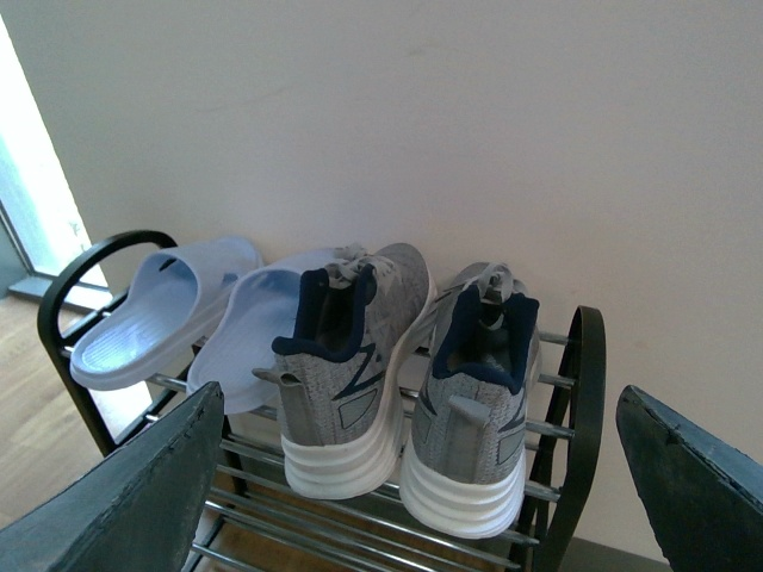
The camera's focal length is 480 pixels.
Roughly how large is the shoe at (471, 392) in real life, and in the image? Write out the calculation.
Real span ~ 18.7 cm
Endpoints: (455, 535), (487, 264)
Span in pixels = sqrt((487 - 455)**2 + (535 - 264)**2) = 273 px
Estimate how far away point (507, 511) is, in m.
0.283
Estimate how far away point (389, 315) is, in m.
0.342
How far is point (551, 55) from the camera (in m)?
0.384
